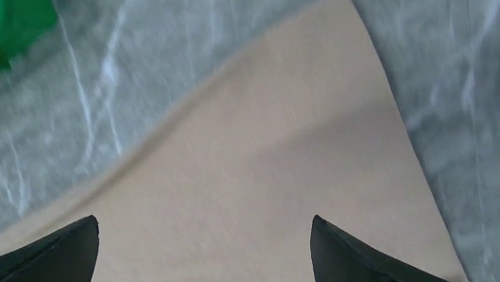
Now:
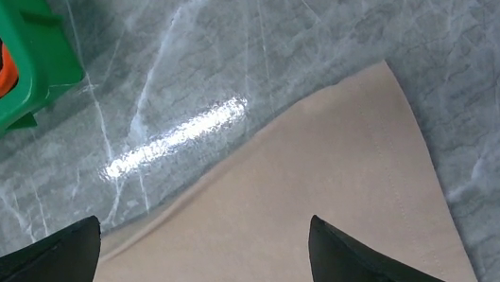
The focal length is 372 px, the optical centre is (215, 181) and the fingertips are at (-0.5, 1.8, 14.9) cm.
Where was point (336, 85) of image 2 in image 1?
[298, 15]
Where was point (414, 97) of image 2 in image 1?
[371, 23]
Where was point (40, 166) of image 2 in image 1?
[15, 114]
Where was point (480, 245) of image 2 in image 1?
[440, 173]
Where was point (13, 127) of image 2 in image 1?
out of view
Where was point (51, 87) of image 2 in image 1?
[24, 28]
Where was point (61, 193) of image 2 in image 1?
[36, 142]
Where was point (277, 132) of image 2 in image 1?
[242, 66]
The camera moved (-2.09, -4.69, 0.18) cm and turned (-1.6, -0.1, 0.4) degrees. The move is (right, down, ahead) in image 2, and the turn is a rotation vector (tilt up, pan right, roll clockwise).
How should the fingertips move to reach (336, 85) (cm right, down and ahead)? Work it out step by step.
Match in image 1: (298, 15)
Lens distortion: small
With the camera's turn undone = (298, 15) rotated by (1.6, 0.1, -0.4) degrees = (299, 2)
Disparity in y = 2 - 85 = -83 px
Pixels from centre = 2 - 181 = -179 px
Depth = (focal length · move down - pixels from centre · move ahead) / disparity = (372 · (-4.69) - (-179) · 0.18) / (-83) = (-1744.68 - (-32.22)) / (-83) = -1712.46 / (-83) = 20.6 cm
Right of the camera = (x - centre x) · depth / focal length = (336 - 215) · 20.6 / 372 = 6.7 cm
Down from the camera = (y - centre y) · depth / focal length = (85 - 181) · 20.6 / 372 = -5.3 cm
Offset = (right, down, depth) - fingertips = (6.7, -5.3, 20.6) - (-0.5, 1.8, 14.9) = (7.2, -7.1, 5.7) cm
If I closed now, would that point be between the fingertips? no
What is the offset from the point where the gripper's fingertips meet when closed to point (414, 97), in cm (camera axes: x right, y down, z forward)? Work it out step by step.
Match in image 1: (371, 23)
Lens distortion: small
With the camera's turn undone = (371, 23) rotated by (1.6, 0.1, -0.4) degrees = (373, 9)
Disparity in y = 9 - 97 = -88 px
Pixels from centre = 9 - 181 = -172 px
Depth = (focal length · move down - pixels from centre · move ahead) / disparity = (372 · (-4.69) - (-172) · 0.18) / (-88) = (-1744.68 - (-30.96)) / (-88) = -1713.72 / (-88) = 19.5 cm
Right of the camera = (x - centre x) · depth / focal length = (414 - 215) · 19.5 / 372 = 10.4 cm
Down from the camera = (y - centre y) · depth / focal length = (97 - 181) · 19.5 / 372 = -4.4 cm
Offset = (right, down, depth) - fingertips = (10.4, -4.4, 19.5) - (-0.5, 1.8, 14.9) = (10.9, -6.2, 4.6) cm
If I closed now, would that point be between the fingertips? no
